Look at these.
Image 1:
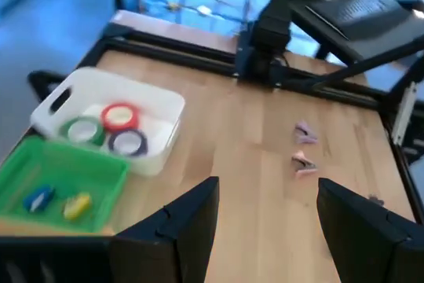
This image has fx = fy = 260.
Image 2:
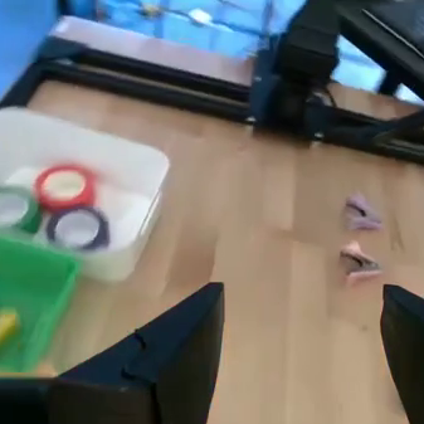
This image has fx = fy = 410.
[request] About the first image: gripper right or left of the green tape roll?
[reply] right
